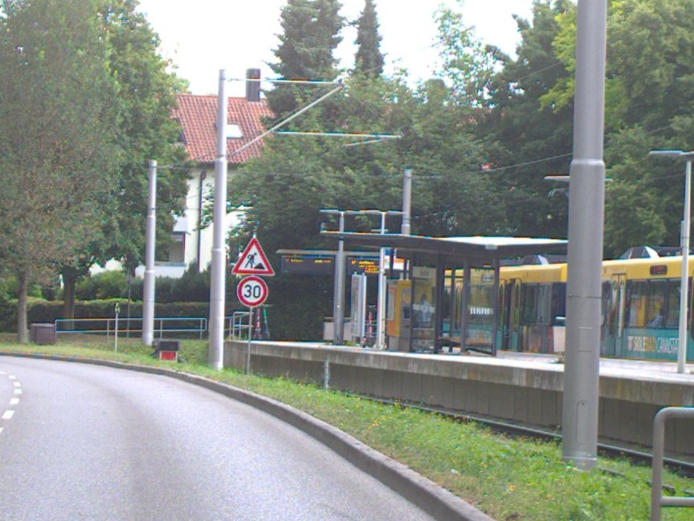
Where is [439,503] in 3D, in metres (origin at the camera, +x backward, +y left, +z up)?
(-19.43, -0.65, -1.68)

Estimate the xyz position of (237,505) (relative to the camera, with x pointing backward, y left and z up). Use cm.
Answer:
(-1994, 78, -174)

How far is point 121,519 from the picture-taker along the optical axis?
1873 centimetres

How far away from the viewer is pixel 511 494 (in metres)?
18.7

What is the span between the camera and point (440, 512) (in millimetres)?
19189

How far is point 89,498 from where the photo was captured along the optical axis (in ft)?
67.6

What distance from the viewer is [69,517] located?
18800 mm

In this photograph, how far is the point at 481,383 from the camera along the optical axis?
5979cm

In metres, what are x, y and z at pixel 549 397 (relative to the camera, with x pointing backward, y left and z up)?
(-52.97, -3.83, -2.58)

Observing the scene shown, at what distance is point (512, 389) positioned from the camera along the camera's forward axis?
185 ft

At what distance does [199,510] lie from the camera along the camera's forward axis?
1961cm

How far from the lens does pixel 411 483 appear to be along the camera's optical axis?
70.8ft
